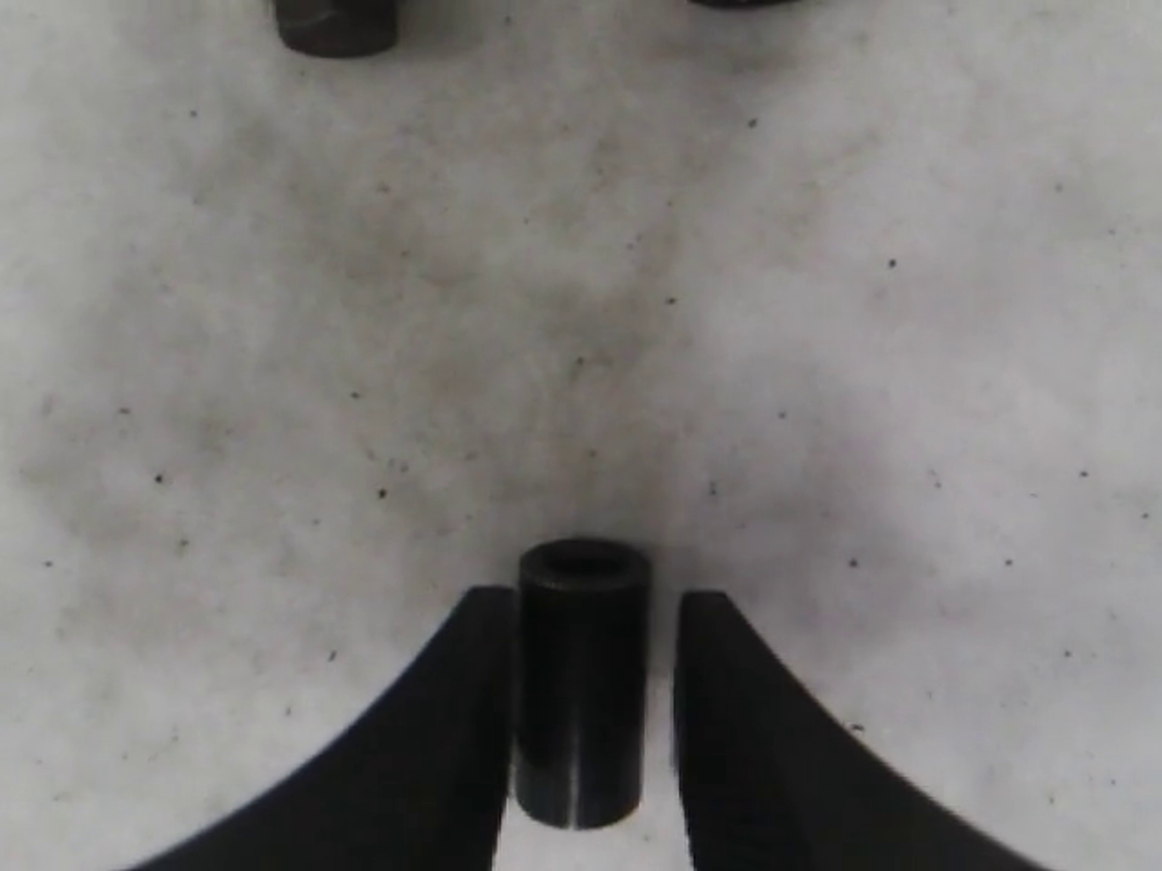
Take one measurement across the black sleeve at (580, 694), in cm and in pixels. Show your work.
Real size ≈ 3.7 cm
Opposite edges: (575, 828), (586, 538)
Size in the image = √((586 − 575)² + (828 − 538)²) = 290 px
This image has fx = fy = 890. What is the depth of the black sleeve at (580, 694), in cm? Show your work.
Distance from the camera = focal length × real size / size in the image = 890 × 3.7 / 290 = 11.4 cm
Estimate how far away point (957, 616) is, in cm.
12.9
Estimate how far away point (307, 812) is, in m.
0.067
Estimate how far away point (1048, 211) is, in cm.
11.8
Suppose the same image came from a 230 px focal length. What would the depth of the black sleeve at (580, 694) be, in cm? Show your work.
Distance from the camera = focal length × real size / size in the image = 230 × 3.7 / 290 = 2.9 cm
